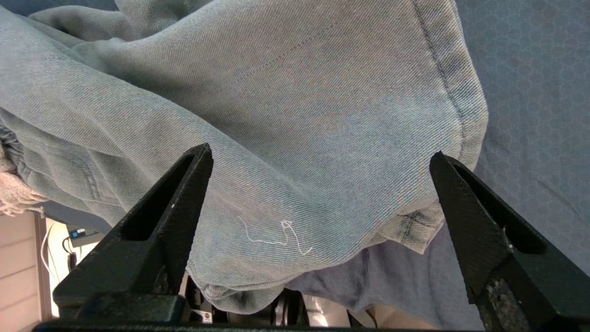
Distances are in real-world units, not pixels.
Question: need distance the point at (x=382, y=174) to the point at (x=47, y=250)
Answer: 155.3 cm

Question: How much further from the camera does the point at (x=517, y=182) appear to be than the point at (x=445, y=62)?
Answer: 3.2 cm

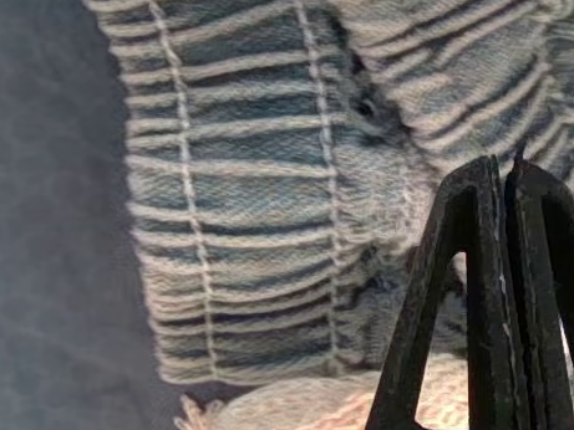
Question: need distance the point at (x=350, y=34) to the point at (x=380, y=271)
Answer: 4.1 cm

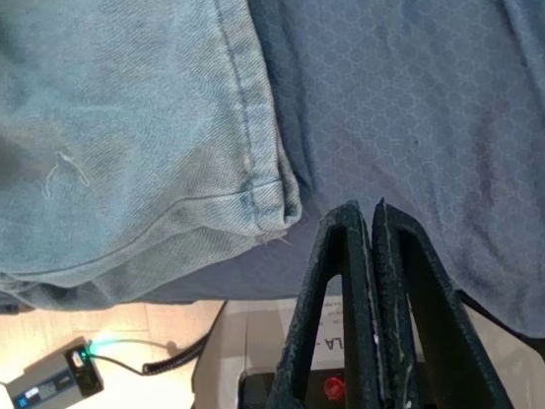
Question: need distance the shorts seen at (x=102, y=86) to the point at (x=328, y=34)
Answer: 11.0 cm

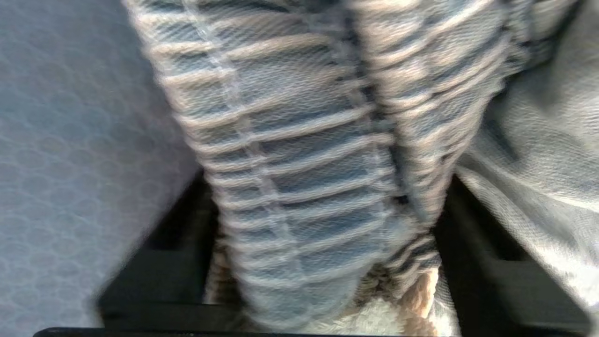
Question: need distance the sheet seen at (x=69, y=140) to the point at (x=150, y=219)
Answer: 3.3 cm

